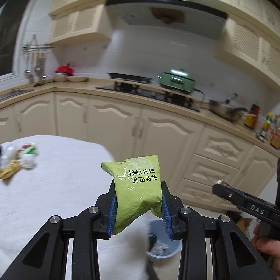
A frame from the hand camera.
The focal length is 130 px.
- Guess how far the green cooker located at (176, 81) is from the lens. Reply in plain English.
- 84.9 cm, roughly.
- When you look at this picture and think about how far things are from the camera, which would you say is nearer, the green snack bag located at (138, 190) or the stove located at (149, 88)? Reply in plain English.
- That would be the green snack bag.
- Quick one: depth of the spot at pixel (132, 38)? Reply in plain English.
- Around 119.1 cm.
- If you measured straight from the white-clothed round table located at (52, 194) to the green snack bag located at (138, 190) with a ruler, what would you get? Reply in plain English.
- That's roughly 23.7 cm.
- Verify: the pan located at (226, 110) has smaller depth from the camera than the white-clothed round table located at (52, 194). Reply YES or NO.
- NO
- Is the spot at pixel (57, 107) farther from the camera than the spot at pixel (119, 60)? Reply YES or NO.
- NO
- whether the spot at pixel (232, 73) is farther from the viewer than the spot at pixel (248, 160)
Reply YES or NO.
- YES
